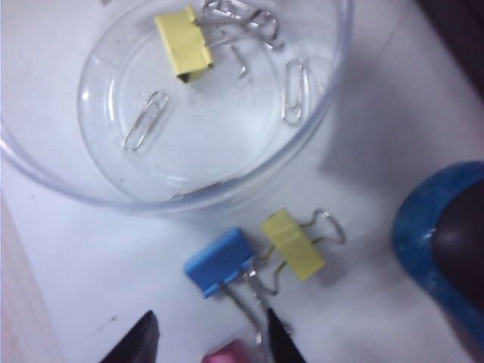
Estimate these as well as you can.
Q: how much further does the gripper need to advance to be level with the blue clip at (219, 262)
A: 3.3 cm
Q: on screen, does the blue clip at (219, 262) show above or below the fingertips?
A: above
